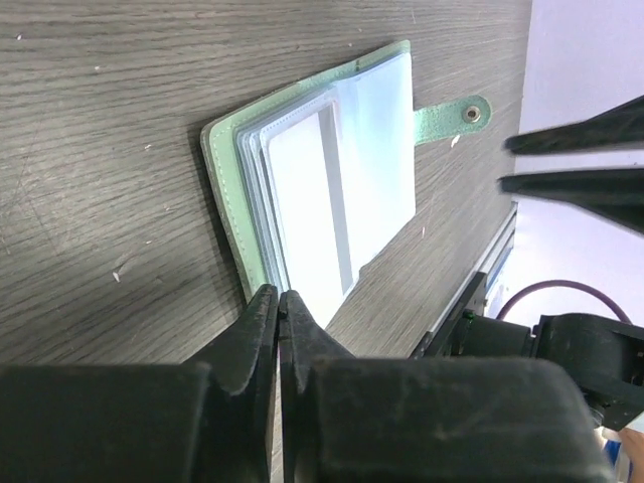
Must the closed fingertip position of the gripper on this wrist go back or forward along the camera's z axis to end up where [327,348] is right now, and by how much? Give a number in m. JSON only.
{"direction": "back", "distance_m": 0.058}

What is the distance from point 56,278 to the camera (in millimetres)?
100

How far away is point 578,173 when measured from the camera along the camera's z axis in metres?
0.143

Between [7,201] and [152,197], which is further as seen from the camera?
[152,197]

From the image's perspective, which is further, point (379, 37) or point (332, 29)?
point (379, 37)

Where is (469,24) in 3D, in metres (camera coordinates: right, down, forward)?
(0.112, -0.167, 0.345)

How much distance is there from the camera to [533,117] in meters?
0.601

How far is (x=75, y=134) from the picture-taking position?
0.099m

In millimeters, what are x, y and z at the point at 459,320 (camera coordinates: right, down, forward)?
(130, 76, 429)

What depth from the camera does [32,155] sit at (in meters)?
0.092

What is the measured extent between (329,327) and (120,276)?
0.426 feet

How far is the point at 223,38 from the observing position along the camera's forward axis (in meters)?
0.135

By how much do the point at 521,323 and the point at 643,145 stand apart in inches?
26.00

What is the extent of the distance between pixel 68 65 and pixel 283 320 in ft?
0.260

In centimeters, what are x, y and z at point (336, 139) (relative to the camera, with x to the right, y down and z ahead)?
(0.6, -4.2, 18.0)

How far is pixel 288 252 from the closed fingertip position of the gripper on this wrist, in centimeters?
1.9

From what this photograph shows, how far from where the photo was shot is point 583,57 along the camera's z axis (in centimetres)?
55.2

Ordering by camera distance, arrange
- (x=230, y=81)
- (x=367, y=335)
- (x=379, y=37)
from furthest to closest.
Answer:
(x=367, y=335) → (x=379, y=37) → (x=230, y=81)

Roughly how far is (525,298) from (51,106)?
745 millimetres

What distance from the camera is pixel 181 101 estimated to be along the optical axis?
0.125m

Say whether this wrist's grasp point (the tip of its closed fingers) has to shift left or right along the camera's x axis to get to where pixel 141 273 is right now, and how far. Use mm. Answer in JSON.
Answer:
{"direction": "left", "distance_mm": 37}

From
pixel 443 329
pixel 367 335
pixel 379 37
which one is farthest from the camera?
pixel 443 329

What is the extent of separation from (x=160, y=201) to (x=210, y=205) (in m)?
0.020

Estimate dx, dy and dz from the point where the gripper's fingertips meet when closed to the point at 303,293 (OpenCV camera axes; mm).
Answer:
(8, 2, 23)

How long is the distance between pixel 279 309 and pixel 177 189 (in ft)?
0.157

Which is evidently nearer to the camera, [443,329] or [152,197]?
[152,197]

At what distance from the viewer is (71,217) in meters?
0.101
